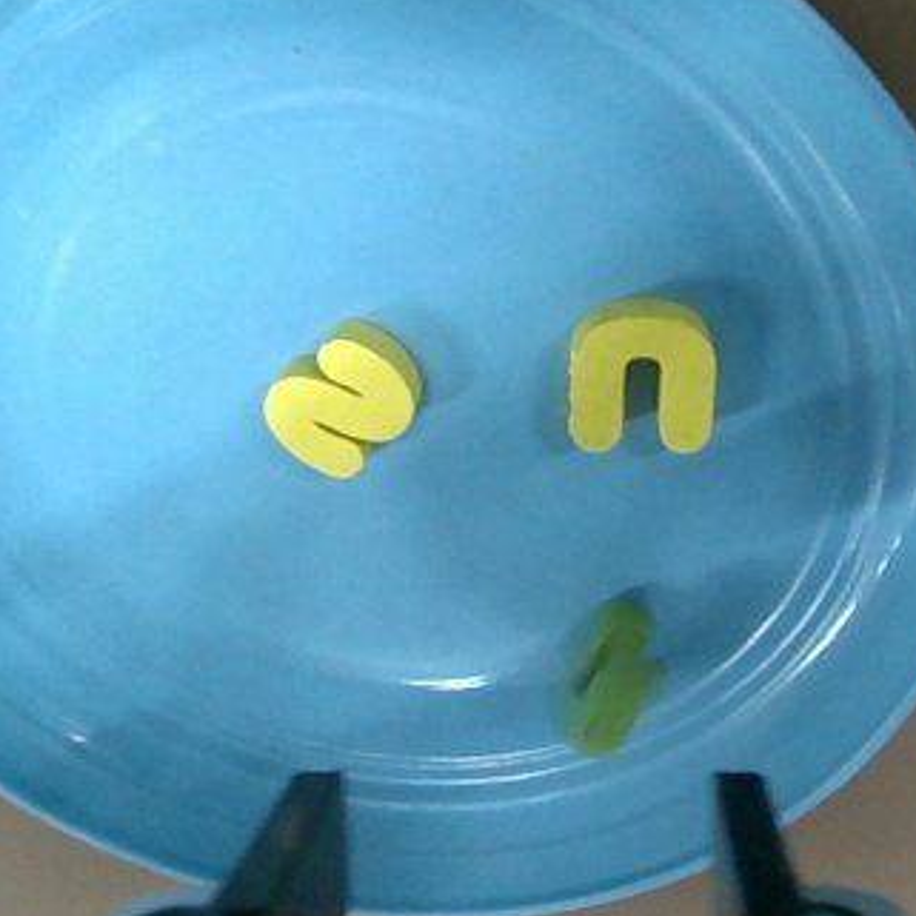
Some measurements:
Aligning the fingers with the blue plate at x=178, y=81, as seen in the wrist camera, takes a vertical move of 0.11 m up.
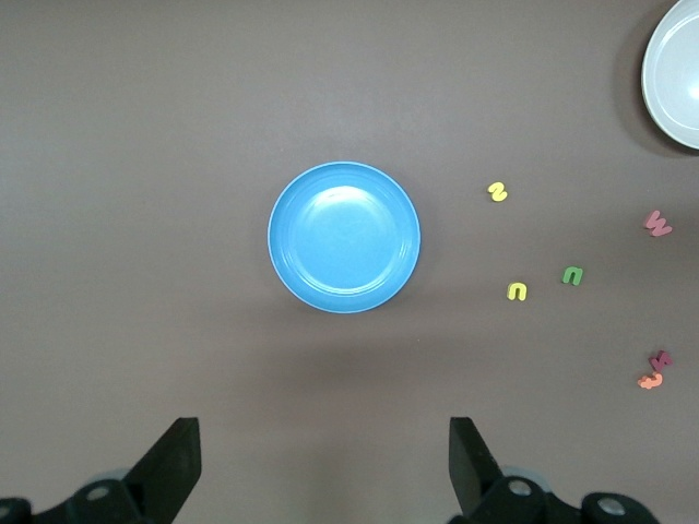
Aligning the fingers with the blue plate at x=343, y=235, as seen in the wrist camera, takes a vertical move of 0.07 m up.
